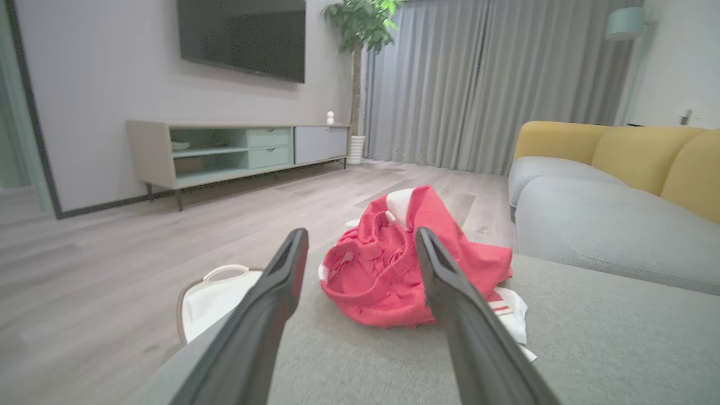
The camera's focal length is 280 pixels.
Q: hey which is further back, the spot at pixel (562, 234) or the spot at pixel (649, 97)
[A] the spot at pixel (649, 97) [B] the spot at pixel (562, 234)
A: A
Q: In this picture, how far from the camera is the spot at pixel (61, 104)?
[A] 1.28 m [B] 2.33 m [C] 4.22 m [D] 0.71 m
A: A
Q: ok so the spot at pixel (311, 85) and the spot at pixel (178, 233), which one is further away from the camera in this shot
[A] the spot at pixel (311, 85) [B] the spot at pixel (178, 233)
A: A
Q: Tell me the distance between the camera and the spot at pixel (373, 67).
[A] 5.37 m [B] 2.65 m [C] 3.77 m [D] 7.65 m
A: C
